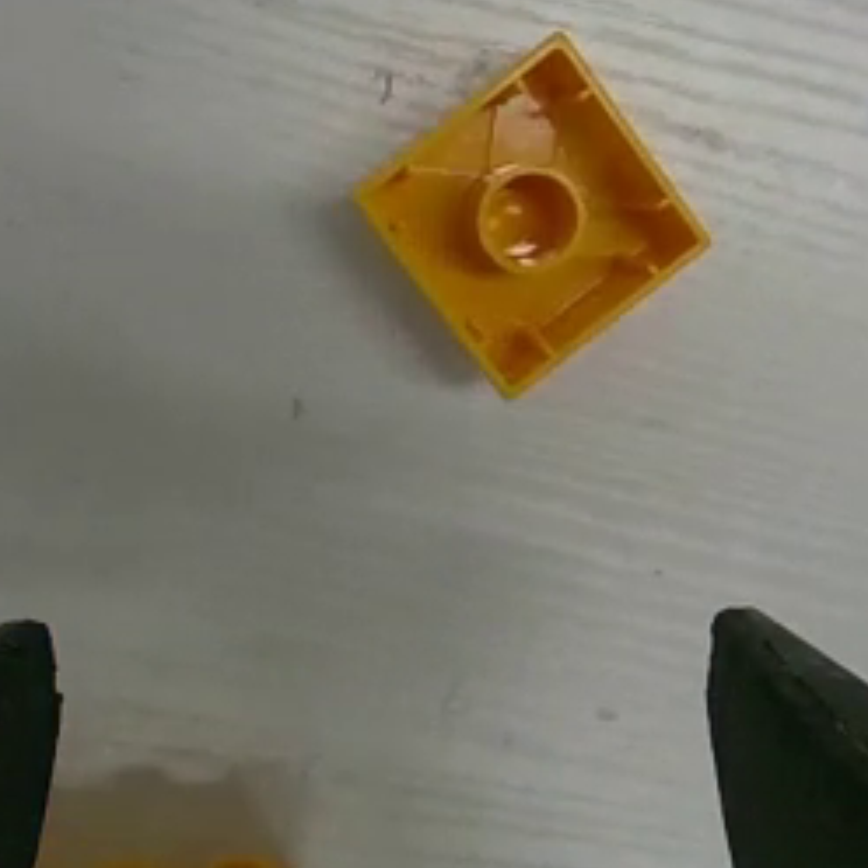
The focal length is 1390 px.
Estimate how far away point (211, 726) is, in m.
0.198
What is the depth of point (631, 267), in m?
0.169
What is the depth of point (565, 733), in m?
0.203
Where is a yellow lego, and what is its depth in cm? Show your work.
Location: (530, 211)
Opposite edges: (455, 113), (612, 319)
Size in the image = √((612 - 455)² + (319 - 113)²) = 259 px
Real size ≈ 3.1 cm
Depth = focal length · real size / size in the image = 1390 · 3.1 / 259 = 16.6 cm
